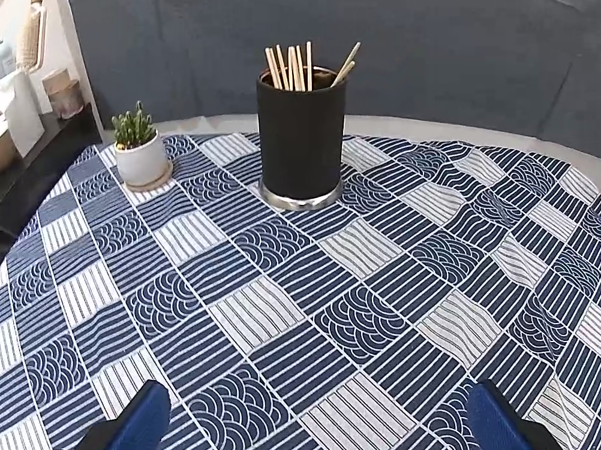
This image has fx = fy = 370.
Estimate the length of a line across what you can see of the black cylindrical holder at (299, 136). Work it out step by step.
Physical span ≈ 9.9 cm
Edge pixels: (260, 138), (342, 138)
Span in the image = 342 - 260 = 82 px
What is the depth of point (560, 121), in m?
0.59
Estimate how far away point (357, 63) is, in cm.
55.4
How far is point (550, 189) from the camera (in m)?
0.53
